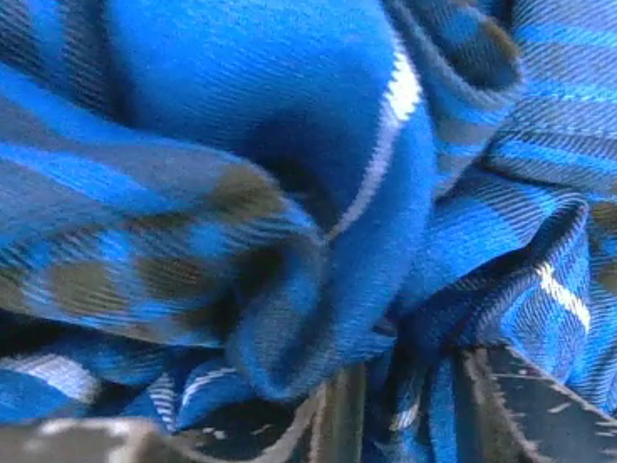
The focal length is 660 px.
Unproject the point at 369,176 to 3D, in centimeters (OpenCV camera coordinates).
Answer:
(0.9, -0.8, 9.9)

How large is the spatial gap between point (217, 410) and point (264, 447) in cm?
2.5

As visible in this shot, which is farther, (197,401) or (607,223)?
(607,223)

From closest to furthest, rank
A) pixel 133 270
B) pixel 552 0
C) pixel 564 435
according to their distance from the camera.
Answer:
pixel 564 435, pixel 133 270, pixel 552 0

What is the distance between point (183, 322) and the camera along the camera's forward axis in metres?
0.10

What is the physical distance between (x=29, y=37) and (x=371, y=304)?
0.202 feet

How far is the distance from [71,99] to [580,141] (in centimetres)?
9.2

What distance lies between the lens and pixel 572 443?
67mm

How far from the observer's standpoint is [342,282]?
0.327 feet

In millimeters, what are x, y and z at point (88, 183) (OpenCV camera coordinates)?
(-27, -6, 87)

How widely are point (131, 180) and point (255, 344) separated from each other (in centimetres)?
2.9

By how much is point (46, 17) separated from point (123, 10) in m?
0.01

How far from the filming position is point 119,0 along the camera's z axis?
9.5 centimetres

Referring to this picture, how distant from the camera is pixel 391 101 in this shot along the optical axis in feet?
0.31

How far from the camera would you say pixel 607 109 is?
0.13m

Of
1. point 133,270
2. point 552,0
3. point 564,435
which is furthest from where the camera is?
point 552,0

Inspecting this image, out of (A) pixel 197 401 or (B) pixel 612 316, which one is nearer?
(A) pixel 197 401

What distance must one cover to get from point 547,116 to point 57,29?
86 millimetres

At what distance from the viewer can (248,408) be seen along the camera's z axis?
8.9 cm

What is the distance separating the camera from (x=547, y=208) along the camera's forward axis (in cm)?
12.4

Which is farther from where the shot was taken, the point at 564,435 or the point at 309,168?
the point at 309,168

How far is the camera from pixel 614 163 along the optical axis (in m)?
0.13

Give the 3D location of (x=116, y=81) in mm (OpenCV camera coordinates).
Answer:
(-28, -22, 101)
